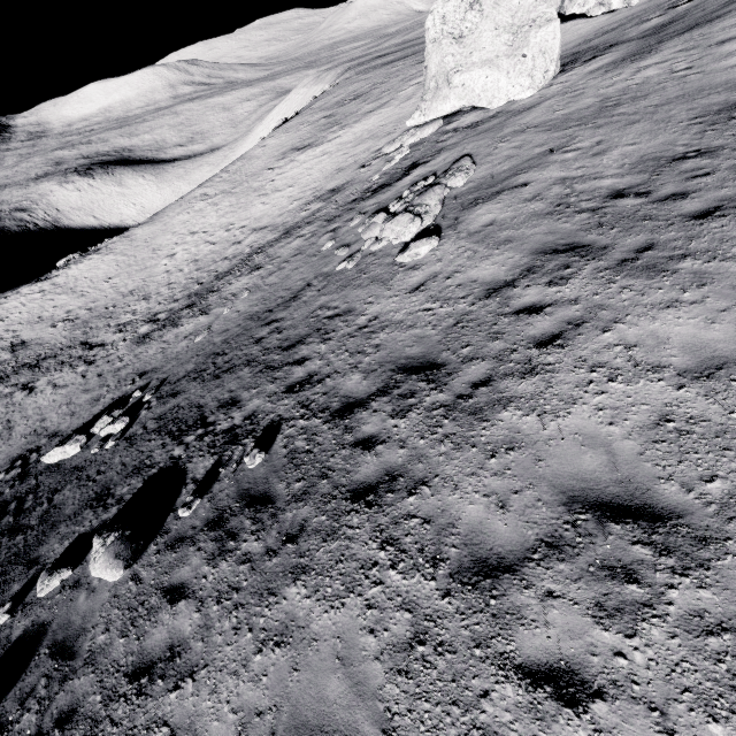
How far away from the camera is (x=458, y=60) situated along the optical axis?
17.4 m

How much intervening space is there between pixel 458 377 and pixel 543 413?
5.65 feet

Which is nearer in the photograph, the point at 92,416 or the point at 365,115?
the point at 92,416

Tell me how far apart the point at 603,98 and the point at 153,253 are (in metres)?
36.1

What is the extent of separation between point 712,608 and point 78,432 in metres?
18.0

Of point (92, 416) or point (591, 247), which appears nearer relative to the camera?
point (591, 247)

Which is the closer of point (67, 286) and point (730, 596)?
point (730, 596)

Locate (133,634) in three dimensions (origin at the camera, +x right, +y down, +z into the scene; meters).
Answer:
(-3.81, 4.33, 5.99)

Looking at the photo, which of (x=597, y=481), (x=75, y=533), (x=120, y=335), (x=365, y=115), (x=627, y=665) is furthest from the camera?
(x=365, y=115)

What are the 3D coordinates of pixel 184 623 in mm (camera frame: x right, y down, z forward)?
(-2880, 4017, 5777)

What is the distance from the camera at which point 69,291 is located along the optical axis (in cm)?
3556

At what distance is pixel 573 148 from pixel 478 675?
13333 mm

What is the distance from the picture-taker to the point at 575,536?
423cm

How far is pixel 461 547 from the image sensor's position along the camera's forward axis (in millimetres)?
4758

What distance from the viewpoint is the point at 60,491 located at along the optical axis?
1185 cm

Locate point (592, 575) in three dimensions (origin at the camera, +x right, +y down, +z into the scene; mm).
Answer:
(2437, 2250, 3988)

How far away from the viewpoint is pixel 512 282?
8.12 metres

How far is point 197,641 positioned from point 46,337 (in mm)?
35017

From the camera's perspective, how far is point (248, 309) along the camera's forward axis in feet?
53.2

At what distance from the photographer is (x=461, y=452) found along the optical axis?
575 centimetres

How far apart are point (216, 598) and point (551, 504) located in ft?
17.2

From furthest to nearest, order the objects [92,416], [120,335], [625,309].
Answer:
[120,335], [92,416], [625,309]

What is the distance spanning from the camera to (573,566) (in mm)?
4117
